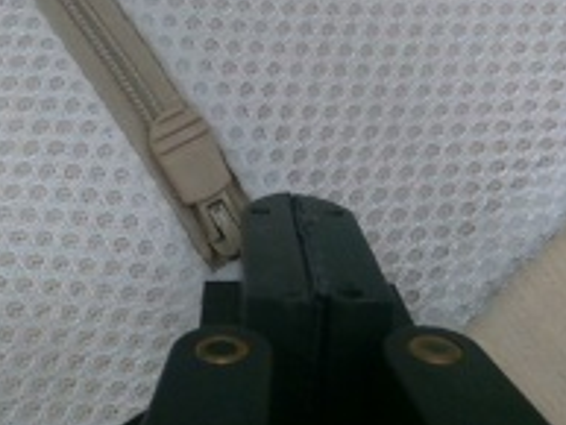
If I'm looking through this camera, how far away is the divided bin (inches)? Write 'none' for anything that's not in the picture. none
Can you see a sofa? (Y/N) N.
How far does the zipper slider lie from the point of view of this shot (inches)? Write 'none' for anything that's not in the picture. 4
